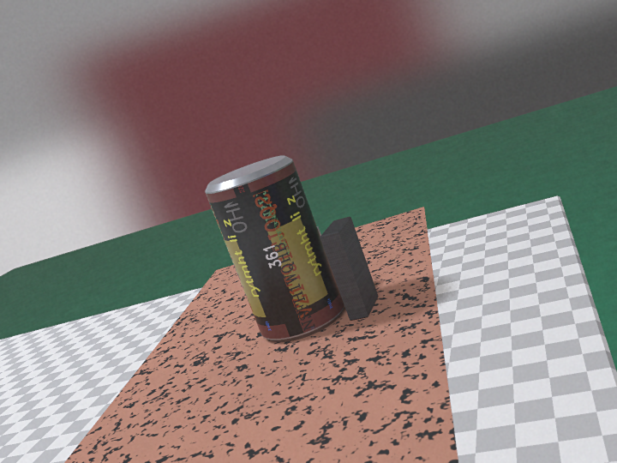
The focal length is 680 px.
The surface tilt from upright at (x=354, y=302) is 0 deg.
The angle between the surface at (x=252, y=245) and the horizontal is 90 deg.
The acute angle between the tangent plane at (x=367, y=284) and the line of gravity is 0 deg.
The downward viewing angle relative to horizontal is 13 deg.
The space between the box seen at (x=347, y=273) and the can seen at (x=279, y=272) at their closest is 0.8 centimeters.
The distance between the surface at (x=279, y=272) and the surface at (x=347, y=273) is 4.7 centimeters.
